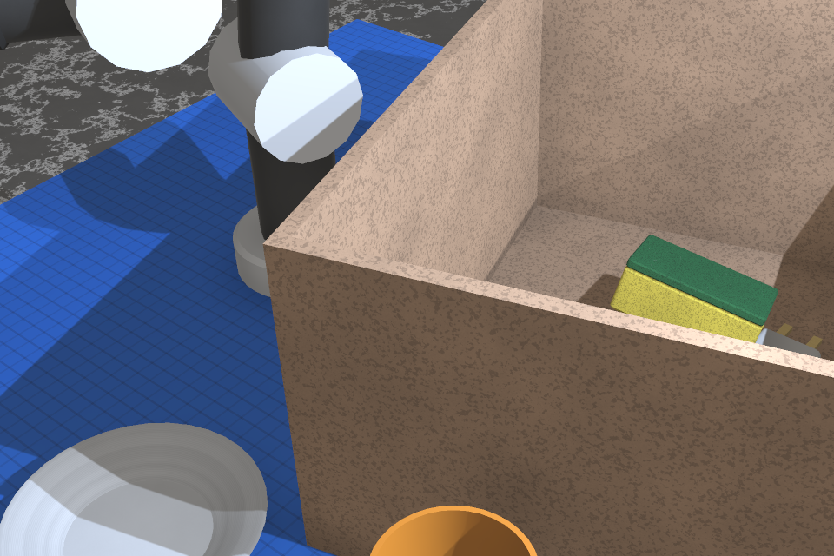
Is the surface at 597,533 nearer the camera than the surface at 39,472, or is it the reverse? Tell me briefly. the surface at 597,533
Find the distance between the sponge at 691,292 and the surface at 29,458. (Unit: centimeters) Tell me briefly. roughly 44.5 centimeters
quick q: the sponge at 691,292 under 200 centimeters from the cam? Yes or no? Yes.
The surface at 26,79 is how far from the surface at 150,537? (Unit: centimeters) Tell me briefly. Roughly 211.3 centimeters.
